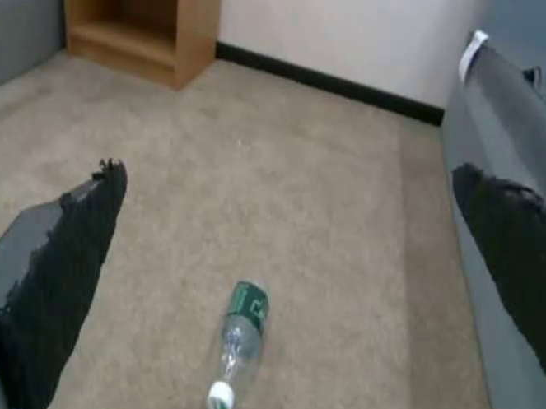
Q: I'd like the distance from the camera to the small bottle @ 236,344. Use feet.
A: 1.8 feet
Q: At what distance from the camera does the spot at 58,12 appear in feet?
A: 4.0 feet
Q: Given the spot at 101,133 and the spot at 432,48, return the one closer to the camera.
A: the spot at 101,133
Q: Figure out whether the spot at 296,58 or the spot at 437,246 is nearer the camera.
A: the spot at 437,246
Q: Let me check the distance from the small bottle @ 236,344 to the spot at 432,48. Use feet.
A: 3.5 feet
